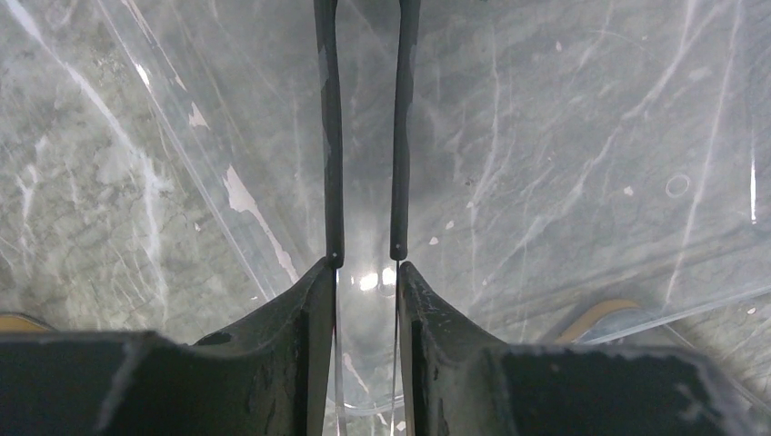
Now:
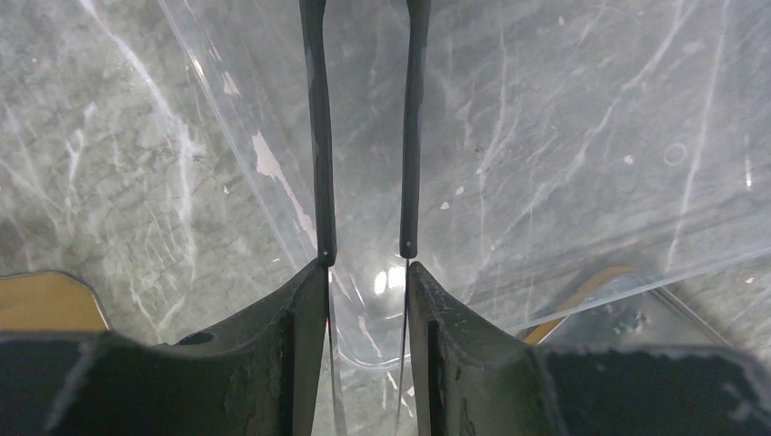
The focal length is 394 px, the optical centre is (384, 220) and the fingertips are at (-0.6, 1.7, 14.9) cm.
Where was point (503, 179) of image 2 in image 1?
[495, 213]
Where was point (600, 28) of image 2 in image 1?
[600, 54]
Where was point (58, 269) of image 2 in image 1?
[17, 311]
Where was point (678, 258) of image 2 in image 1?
[678, 290]
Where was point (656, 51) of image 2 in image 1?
[660, 78]
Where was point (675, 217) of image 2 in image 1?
[677, 249]
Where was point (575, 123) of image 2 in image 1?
[572, 153]
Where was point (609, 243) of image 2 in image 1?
[607, 277]
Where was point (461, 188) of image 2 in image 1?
[451, 222]
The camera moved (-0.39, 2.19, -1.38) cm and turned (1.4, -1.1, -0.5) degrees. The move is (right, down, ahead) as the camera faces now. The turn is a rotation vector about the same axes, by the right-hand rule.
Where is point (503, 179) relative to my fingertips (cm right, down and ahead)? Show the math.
Same point in image 1: (495, 213)
Lens distortion: small
With the camera's turn undone = (495, 213) rotated by (-1.4, 1.1, 0.5) degrees = (503, 224)
Disparity in y = 224 − 179 = 45 px
Pixels from centre = 224 − 220 = 4 px
Depth = (focal length × move down − pixels from centre × move ahead) ÷ disparity = (394 × 2.19 − 4 × (-1.38)) ÷ 45 = (862.86 − (-5.52)) ÷ 45 = 868.38 ÷ 45 = 19.3 cm
Right of the camera = (x − centre x) × depth ÷ focal length = (503 − 384) × 19.3 ÷ 394 = 5.8 cm
Down from the camera = (y − centre y) × depth ÷ focal length = (179 − 220) × 19.3 ÷ 394 = -2.0 cm
From the fingertips = (right, down, depth) − fingertips = (5.8, -2.0, 19.3) − (-0.6, 1.7, 14.9) = (6.4, -3.7, 4.4) cm
Is that point where the fingertips would close? no
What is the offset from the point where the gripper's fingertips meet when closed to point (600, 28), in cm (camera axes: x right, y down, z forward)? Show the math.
Same point in image 1: (600, 54)
Lens distortion: small
With the camera's turn undone = (600, 54) rotated by (-1.4, 1.1, 0.5) degrees = (609, 65)
Disparity in y = 65 − 28 = 37 px
Pixels from centre = 65 − 220 = -155 px
Depth = (focal length × move down − pixels from centre × move ahead) ÷ disparity = (394 × 2.19 − (-155) × (-1.38)) ÷ 37 = (862.86 − 213.9) ÷ 37 = 648.96 ÷ 37 = 17.5 cm
Right of the camera ≈ 9.7 cm
Down from the camera ≈ -8.7 cm
From the fingertips = (right, down, depth) − fingertips = (9.7, -8.7, 17.5) − (-0.6, 1.7, 14.9) = (10.3, -10.4, 2.6) cm
Is that point where the fingertips would close? no
